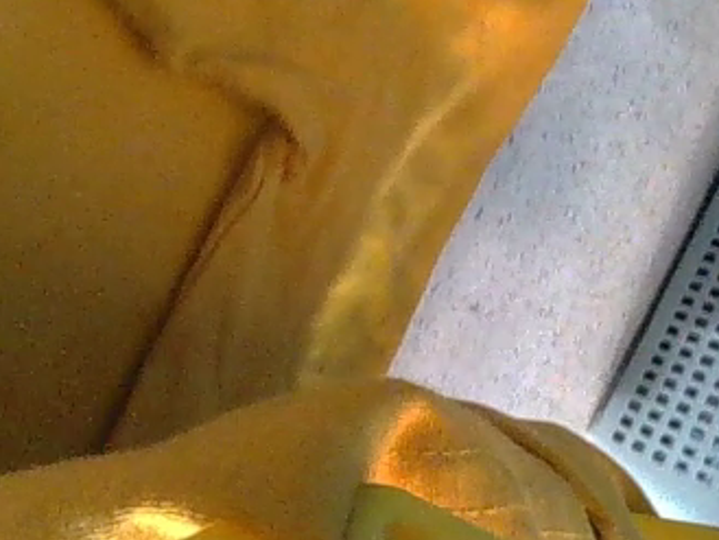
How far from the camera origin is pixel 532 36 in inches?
11.33

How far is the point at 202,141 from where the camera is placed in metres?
0.206

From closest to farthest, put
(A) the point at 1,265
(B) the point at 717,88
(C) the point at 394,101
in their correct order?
(A) the point at 1,265 < (C) the point at 394,101 < (B) the point at 717,88

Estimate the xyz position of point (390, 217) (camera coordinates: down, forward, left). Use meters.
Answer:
(-0.017, 0.275, -0.010)

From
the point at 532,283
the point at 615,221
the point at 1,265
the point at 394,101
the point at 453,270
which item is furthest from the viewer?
the point at 615,221

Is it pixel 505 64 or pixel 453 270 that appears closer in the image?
pixel 505 64

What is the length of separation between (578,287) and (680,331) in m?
0.112

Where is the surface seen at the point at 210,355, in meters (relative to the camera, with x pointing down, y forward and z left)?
(0.023, 0.228, 0.040)

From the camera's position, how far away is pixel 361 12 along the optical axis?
0.229m

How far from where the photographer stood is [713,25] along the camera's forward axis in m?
0.459

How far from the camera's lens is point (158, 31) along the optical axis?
7.18 inches

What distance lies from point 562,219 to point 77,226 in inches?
10.43

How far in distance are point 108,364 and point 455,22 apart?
0.145 metres

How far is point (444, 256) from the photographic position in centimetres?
32.9

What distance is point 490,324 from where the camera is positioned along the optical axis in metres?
0.381

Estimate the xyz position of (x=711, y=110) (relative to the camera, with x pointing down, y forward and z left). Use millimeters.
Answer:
(-95, 505, -208)

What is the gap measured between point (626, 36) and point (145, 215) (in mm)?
266

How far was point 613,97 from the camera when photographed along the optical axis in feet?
1.295

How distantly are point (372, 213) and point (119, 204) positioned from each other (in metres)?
0.092

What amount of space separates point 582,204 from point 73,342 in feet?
0.908

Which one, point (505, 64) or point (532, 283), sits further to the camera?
point (532, 283)

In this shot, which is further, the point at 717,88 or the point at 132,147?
the point at 717,88

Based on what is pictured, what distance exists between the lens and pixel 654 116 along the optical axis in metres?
0.441
